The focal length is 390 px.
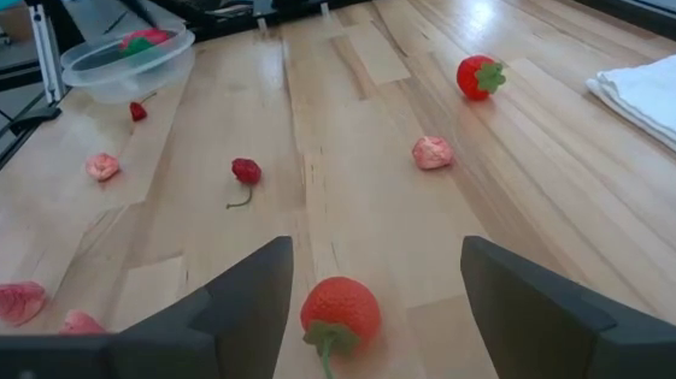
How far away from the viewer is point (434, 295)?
0.219 meters

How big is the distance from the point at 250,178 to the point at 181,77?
305mm

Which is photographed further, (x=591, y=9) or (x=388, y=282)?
(x=591, y=9)

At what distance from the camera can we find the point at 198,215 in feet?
1.023

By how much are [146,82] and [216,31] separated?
0.189 m

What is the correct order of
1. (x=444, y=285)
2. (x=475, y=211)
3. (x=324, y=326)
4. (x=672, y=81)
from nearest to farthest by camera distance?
(x=324, y=326), (x=444, y=285), (x=475, y=211), (x=672, y=81)

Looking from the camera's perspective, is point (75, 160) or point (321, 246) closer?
point (321, 246)

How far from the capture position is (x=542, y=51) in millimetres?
408

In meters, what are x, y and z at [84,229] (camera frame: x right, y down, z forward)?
(-0.211, 0.033, 0.328)

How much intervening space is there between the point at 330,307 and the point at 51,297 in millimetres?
216

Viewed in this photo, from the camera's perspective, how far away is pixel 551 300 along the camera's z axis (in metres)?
0.068

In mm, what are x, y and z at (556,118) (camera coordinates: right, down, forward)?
(180, -59, 316)

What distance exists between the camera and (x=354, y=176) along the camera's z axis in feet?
1.021

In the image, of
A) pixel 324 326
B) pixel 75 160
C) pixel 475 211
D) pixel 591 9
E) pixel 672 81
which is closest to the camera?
pixel 324 326

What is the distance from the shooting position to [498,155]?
29.6cm

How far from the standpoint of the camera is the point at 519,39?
17.24 inches

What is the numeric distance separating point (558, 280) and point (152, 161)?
390 mm

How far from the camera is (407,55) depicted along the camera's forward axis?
1.513 ft

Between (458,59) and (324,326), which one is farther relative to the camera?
(458,59)

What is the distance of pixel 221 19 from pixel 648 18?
591mm

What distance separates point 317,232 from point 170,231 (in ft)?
0.393

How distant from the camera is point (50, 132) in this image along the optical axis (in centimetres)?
49.0

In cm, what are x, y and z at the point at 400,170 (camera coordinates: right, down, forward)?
(4.9, -1.5, 30.5)
